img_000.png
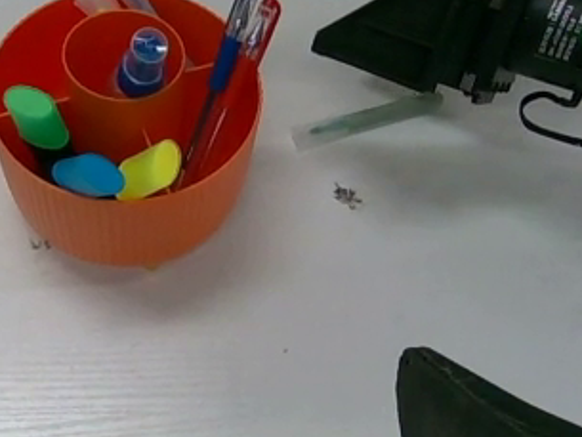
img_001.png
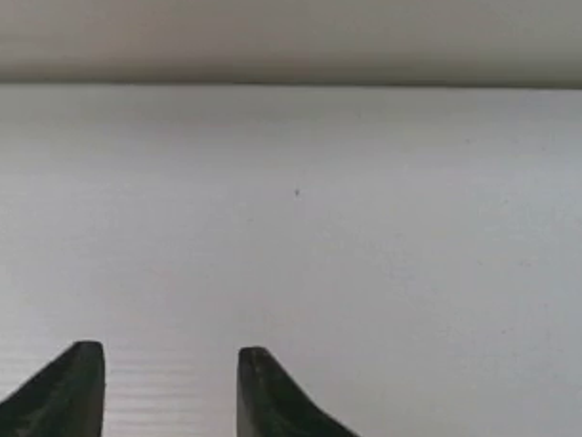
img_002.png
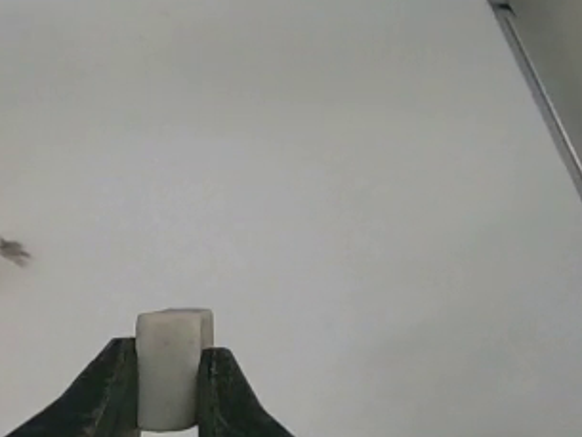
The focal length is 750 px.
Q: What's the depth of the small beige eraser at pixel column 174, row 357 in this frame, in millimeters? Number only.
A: 140
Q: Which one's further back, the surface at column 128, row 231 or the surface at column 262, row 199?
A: surface at column 262, row 199
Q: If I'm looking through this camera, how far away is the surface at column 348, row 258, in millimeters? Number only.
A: 592
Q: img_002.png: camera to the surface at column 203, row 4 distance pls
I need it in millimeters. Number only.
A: 609
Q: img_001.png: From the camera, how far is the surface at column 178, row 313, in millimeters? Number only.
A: 266
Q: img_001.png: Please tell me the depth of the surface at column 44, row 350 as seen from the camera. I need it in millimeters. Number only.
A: 252
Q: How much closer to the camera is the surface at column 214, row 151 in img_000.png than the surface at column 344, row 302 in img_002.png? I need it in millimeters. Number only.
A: 151
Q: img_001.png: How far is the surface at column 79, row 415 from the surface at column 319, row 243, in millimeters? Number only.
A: 175
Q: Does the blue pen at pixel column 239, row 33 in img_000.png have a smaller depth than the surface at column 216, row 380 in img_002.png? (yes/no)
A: No
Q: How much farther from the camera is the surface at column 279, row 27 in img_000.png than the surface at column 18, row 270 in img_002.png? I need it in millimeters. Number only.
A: 140
